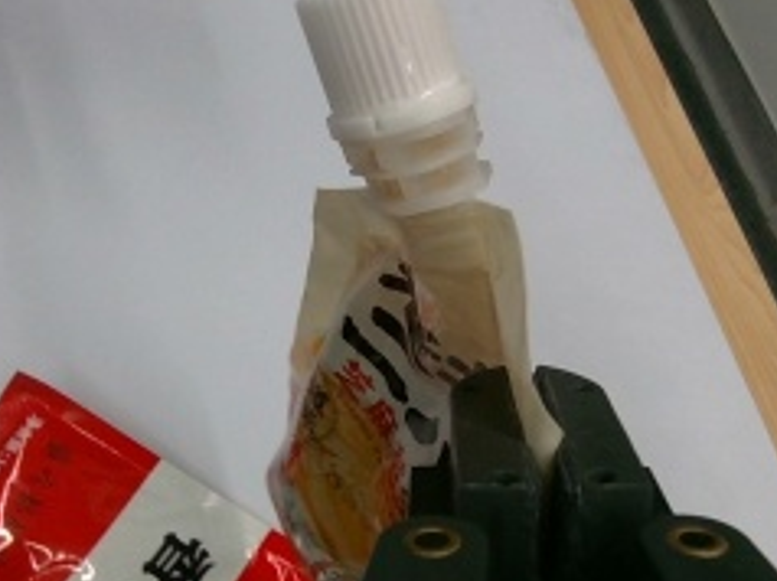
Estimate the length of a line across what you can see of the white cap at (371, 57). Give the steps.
Physical span ≈ 1.6 cm
Endpoints: (321, 72), (450, 36)
Apparent span = √((450 - 321)² + (72 - 36)²) = 134 px
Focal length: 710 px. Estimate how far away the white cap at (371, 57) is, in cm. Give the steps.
Depth = focal length × physical span / apparent span = 710 × 1.6 / 134 = 8.5 cm
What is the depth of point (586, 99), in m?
0.511
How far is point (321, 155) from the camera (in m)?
0.411
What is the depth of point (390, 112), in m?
0.084
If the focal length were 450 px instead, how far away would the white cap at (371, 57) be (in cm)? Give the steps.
Depth = focal length × physical span / apparent span = 450 × 1.6 / 134 = 5.4 cm
